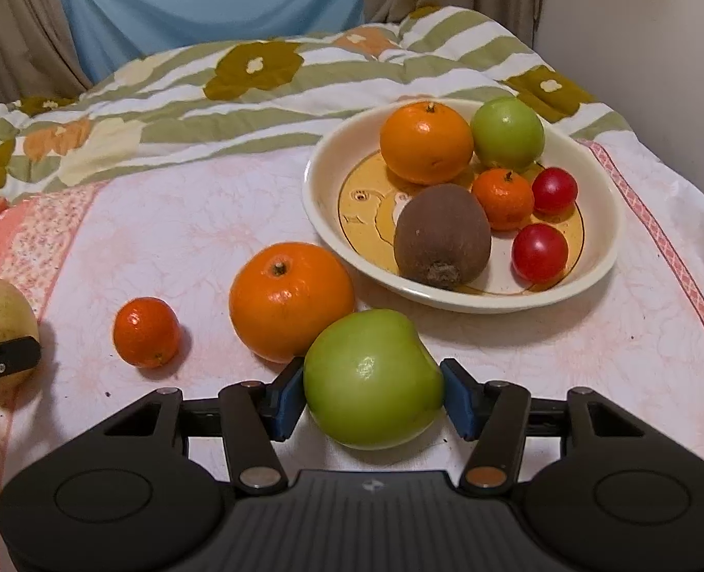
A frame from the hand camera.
Report the depth value at the green apple at (374, 378). Answer in cm.
Answer: 11.3 cm
Could you estimate how far the small mandarin at (146, 333) is from the camera in cm?
Answer: 16.7 cm
Along the viewing direction, how far away is the surface at (632, 367) in cm?
Answer: 16.3 cm
Say the depth of the kiwi at (441, 244). Answer in cm.
Answer: 17.1 cm
What is the depth value of the cream bowl at (598, 262) in cm?
Answer: 16.7 cm
In three-dimensional space, how far apart are the kiwi at (441, 244) and the green apple at (374, 378) in cm?
Answer: 8.2 cm
